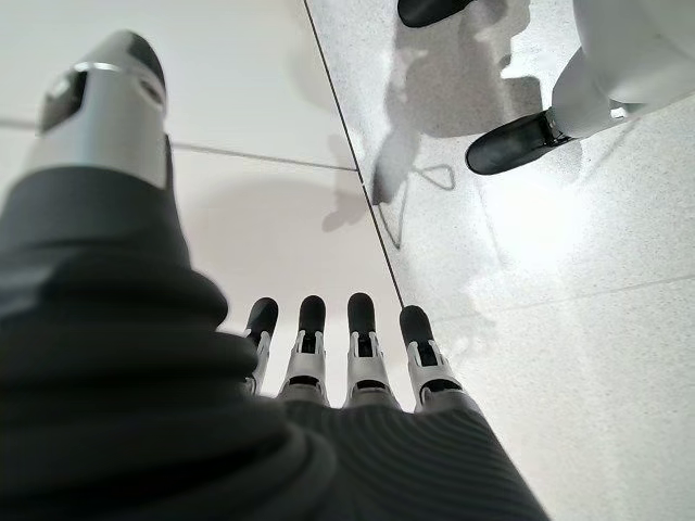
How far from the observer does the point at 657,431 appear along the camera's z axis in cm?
53.4

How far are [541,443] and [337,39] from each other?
2.572ft

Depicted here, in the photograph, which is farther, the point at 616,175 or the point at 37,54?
the point at 616,175

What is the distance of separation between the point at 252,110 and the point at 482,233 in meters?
0.440

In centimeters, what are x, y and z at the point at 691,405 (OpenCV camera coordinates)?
(54.2, 24.2, 51.4)

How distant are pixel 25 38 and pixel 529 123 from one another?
1.849 ft

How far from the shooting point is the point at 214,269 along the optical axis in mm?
218

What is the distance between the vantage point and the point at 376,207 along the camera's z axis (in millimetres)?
639

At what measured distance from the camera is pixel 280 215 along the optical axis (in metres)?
0.310

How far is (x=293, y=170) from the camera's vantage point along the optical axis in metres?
0.356

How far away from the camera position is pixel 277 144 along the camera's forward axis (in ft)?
1.121

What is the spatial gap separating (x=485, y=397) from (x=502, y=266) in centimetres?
23.8

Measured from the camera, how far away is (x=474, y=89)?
22.02 inches

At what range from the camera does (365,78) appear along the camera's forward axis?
2.017ft

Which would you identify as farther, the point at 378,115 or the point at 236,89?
the point at 378,115

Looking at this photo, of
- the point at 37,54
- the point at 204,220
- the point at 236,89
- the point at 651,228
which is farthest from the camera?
the point at 651,228

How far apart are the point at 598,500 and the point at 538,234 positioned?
0.450 meters

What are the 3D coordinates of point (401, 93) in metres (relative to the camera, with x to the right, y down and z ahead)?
(0.133, -0.257, 0.597)

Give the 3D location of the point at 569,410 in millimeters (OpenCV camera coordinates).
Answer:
(399, 276, 571)

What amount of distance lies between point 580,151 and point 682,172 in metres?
0.127

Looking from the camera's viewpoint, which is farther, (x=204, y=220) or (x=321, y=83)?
(x=321, y=83)

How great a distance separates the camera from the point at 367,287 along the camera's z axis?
0.465 metres

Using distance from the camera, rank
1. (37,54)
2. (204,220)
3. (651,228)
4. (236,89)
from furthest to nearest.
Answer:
1. (651,228)
2. (236,89)
3. (204,220)
4. (37,54)
